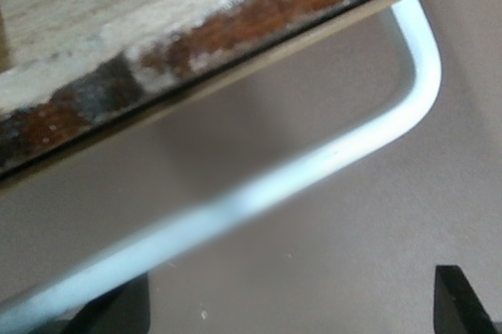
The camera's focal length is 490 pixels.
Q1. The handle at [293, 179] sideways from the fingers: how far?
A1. right: 0.3 cm

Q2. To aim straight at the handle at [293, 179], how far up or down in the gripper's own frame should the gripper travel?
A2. up: 4.6 cm

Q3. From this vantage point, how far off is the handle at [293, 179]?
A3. about 12.9 cm

